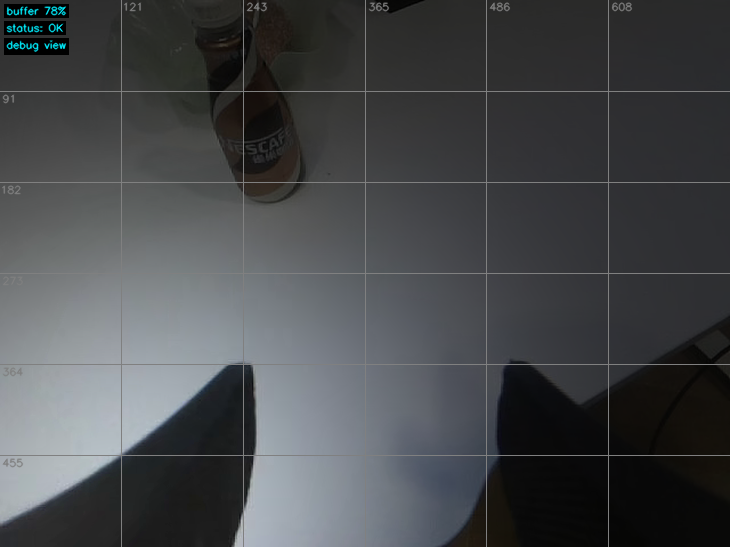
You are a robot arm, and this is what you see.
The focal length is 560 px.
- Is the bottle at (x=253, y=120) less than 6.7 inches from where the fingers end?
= no
